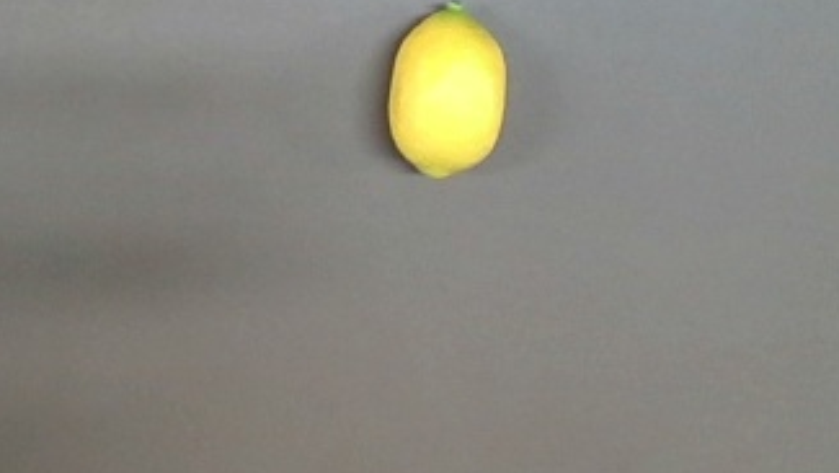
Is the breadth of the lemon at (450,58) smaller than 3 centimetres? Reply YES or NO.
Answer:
NO.
